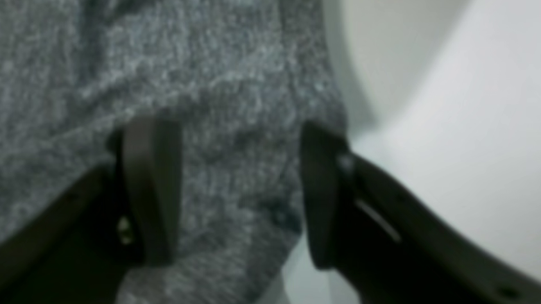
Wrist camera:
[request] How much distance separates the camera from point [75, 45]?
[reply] 15.6 cm
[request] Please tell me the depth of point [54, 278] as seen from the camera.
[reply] 6.1 cm
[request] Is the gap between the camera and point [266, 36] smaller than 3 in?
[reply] no
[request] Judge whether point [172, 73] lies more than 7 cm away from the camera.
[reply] yes
